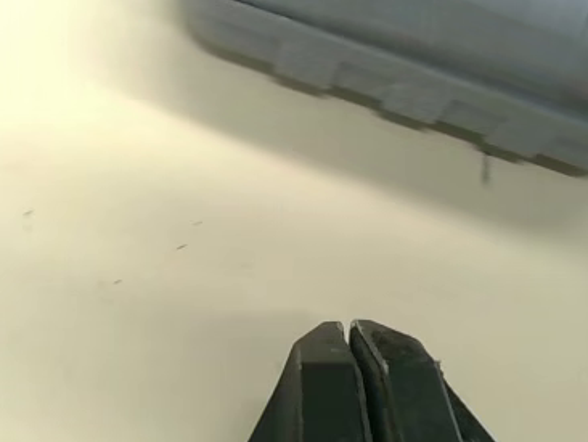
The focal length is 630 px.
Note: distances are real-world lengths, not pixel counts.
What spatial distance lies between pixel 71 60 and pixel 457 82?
7.7cm

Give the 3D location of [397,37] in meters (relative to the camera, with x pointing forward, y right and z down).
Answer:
(0.117, 0.019, -0.033)

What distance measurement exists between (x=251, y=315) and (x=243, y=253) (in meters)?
0.013

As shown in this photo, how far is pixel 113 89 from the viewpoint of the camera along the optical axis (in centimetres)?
13.1

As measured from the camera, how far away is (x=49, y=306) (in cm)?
11.2

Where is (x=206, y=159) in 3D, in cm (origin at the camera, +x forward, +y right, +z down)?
(13.0, -1.8, -1.2)

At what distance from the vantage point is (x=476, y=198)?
0.141 meters

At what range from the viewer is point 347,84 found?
0.136m

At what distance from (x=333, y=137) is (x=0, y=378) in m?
0.080

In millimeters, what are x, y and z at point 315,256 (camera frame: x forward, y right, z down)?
(127, 4, 7)

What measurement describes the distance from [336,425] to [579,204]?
10.7cm

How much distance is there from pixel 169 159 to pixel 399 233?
49 mm

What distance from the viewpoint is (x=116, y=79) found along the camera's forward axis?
0.132m

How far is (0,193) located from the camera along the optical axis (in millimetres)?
119

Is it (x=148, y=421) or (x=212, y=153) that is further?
(x=212, y=153)

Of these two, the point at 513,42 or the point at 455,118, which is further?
the point at 455,118

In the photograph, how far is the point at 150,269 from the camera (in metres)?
0.119

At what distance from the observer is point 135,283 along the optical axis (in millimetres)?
118

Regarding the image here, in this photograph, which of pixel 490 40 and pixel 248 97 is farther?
pixel 248 97

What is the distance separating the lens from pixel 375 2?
0.110 meters

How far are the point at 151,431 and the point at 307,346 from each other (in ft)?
0.144
